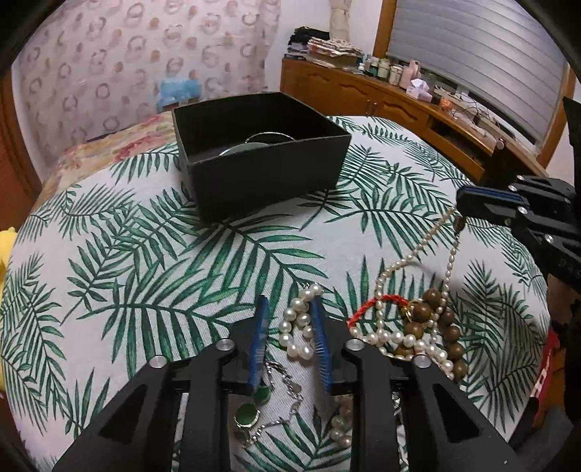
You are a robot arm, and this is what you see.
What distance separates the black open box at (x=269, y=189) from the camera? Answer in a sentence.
I'd estimate 16.4 cm.

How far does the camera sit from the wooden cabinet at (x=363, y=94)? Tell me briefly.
115.0 cm, roughly.

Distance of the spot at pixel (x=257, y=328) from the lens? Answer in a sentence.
The spot at pixel (x=257, y=328) sits about 9.0 cm away.

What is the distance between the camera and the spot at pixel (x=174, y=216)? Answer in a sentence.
The camera is 16.4 cm from the spot at pixel (x=174, y=216).

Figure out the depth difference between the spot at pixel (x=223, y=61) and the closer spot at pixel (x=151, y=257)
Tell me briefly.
Around 120.3 cm, I think.

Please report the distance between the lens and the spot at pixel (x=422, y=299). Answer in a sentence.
It's 13.6 cm away.

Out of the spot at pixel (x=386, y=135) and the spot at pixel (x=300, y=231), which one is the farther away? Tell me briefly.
Farther: the spot at pixel (x=386, y=135)

